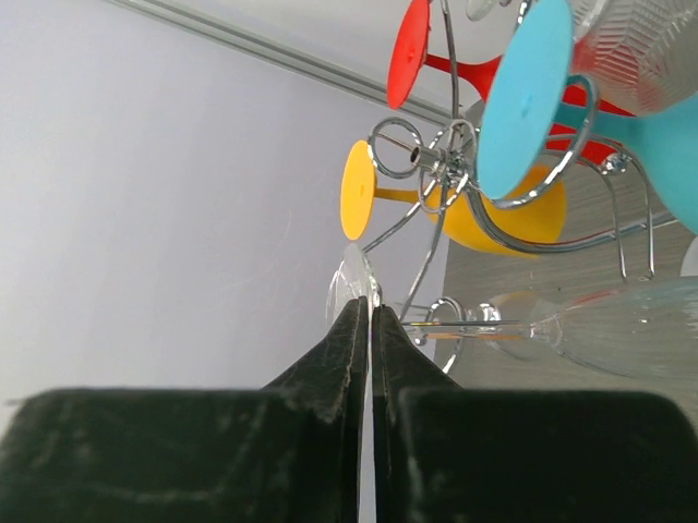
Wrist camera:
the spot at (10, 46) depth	76.8 centimeters
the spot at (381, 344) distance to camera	10.8 centimeters
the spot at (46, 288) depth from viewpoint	73.8 centimeters
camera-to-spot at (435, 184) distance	27.8 centimeters
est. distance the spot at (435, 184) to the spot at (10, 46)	81.3 centimeters
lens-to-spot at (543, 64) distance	17.3 centimeters
